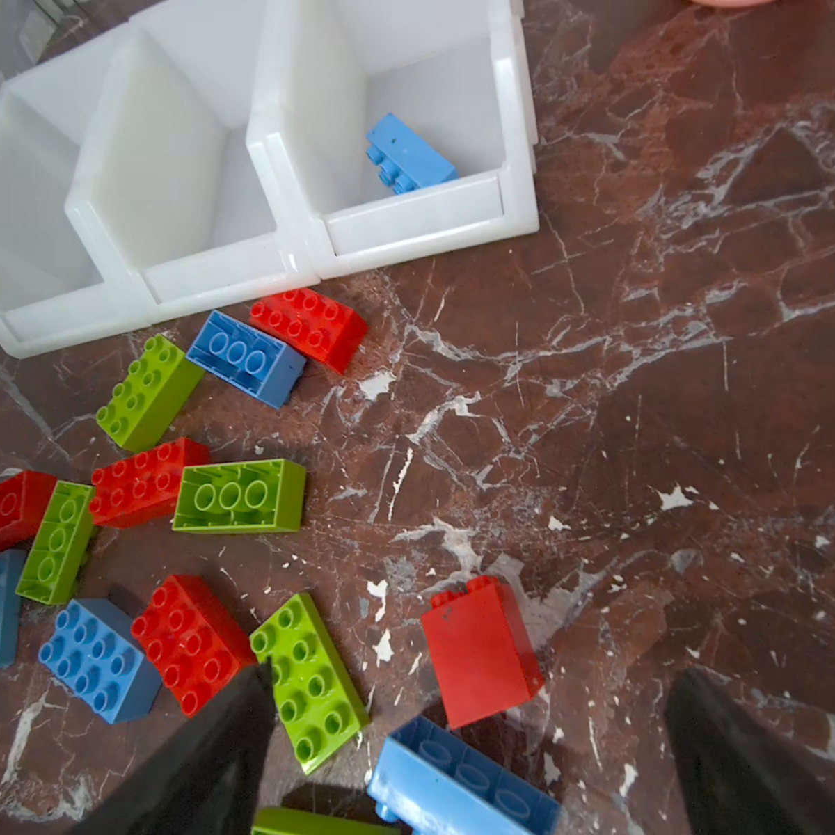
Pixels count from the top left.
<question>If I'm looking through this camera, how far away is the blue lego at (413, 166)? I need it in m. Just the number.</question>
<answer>0.249</answer>
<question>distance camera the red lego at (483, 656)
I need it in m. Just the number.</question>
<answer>0.172</answer>
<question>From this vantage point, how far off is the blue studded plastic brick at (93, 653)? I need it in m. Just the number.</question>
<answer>0.236</answer>
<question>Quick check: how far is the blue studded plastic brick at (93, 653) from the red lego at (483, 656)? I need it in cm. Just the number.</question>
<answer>20.5</answer>
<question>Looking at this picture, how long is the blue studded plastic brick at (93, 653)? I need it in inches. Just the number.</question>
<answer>2.8</answer>
